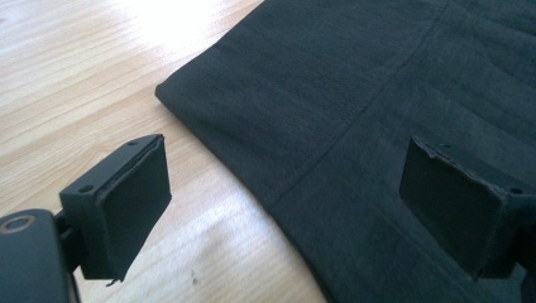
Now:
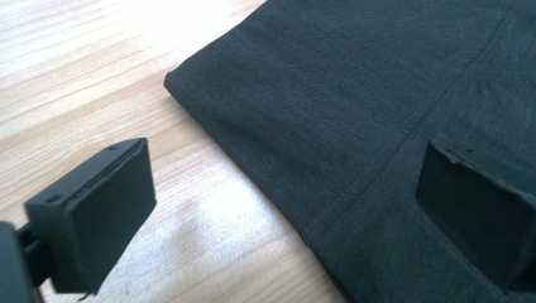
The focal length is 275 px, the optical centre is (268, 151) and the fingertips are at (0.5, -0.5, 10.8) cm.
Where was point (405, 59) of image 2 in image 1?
[351, 65]
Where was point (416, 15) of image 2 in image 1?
[361, 29]
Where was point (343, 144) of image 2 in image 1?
[297, 134]
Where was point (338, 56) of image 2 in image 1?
[296, 65]
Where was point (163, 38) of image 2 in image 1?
[155, 57]
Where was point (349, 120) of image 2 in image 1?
[303, 115]
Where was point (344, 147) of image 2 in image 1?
[298, 136]
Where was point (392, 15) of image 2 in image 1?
[342, 30]
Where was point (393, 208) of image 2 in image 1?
[335, 181]
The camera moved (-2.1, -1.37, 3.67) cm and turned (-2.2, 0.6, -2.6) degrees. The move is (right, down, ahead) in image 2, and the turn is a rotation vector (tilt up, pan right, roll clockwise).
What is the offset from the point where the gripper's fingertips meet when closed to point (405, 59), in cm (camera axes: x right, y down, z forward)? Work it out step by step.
Same point in image 1: (351, 65)
Lens distortion: small
Corrected for the turn = (351, 65) rotated by (2.2, -0.6, 2.6) degrees = (353, 57)
Shift in x = 353 − 405 = -52 px
Pixels from centre = 353 − 268 = 85 px
Depth = (focal length × move right − pixels from centre × move ahead) / shift = (275 × (-2.1) − 85 × 3.67) / (-52) = (-577.5 − 311.95) / (-52) = -889.45 / (-52) = 17.1 cm
Right of the camera = (x − centre x) × depth / focal length = (405 − 268) × 17.1 / 275 = 8.5 cm
Down from the camera = (y − centre y) × depth / focal length = (59 − 151) × 17.1 / 275 = -5.7 cm
From the fingertips = (right, down, depth) − fingertips = (8.5, -5.7, 17.1) − (0.5, -0.5, 10.8) = (8.0, -5.2, 6.3) cm
Would the fingertips close on that exact spot? no
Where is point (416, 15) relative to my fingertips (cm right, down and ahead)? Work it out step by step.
Same point in image 1: (361, 29)
Lens distortion: small
Corrected for the turn = (361, 29) rotated by (2.2, -0.6, 2.6) degrees = (365, 21)
Shift in x = 365 − 416 = -51 px
Pixels from centre = 365 − 268 = 97 px
Depth = (focal length × move right − pixels from centre × move ahead) / shift = (275 × (-2.1) − 97 × 3.67) / (-51) = (-577.5 − 355.99) / (-51) = -933.49 / (-51) = 18.3 cm
Right of the camera ≈ 10.0 cm
Down from the camera ≈ -9.2 cm
From the fingertips = (right, down, depth) − fingertips = (10.0, -9.2, 18.3) − (0.5, -0.5, 10.8) = (9.5, -8.7, 7.5) cm
Would the fingertips close on that exact spot? no
